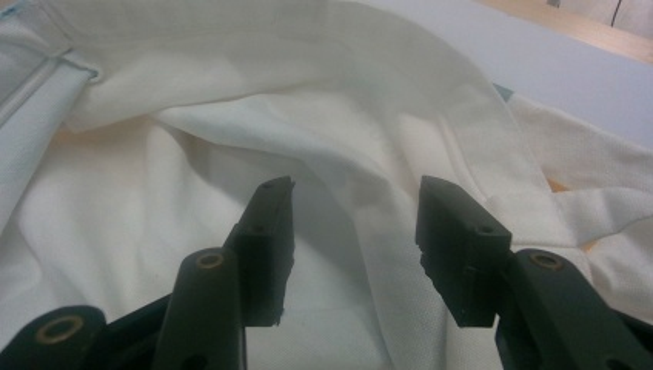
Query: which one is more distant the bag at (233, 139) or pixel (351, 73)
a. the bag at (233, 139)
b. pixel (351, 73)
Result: b.
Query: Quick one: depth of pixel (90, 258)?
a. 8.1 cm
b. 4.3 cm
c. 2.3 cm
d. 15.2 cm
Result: d.
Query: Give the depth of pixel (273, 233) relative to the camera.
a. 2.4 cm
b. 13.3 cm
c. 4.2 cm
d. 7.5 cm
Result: d.
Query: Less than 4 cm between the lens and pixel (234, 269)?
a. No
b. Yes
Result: a.
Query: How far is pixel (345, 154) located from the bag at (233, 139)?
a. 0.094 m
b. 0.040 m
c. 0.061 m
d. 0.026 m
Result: c.
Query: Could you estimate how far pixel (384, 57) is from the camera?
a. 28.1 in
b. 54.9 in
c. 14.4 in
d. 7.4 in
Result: d.
